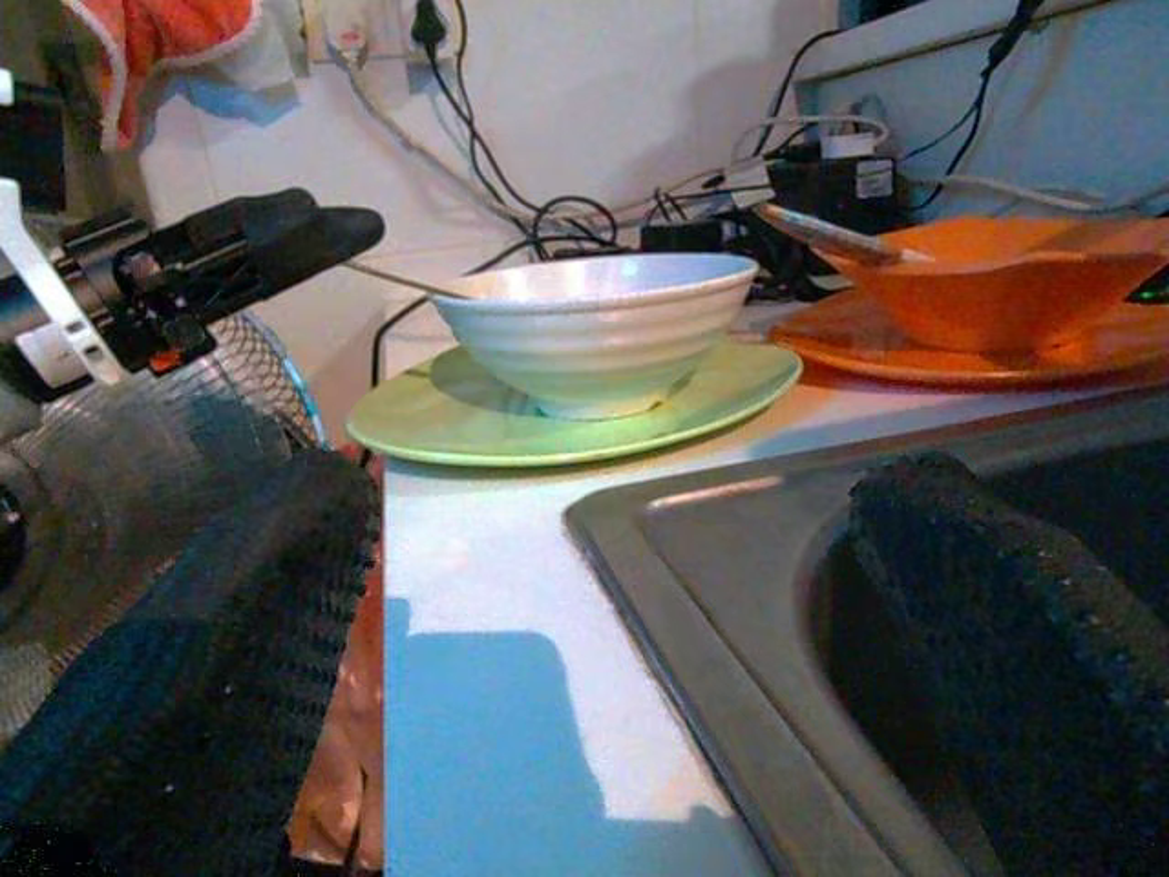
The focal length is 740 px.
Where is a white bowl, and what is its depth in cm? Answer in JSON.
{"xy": [598, 333], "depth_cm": 30.3}
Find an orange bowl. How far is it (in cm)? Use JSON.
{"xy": [1009, 282], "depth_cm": 33.9}
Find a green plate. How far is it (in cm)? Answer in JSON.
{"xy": [444, 412], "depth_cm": 38.4}
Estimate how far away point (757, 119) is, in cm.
87.2
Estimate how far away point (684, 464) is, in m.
0.30
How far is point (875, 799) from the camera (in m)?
0.13
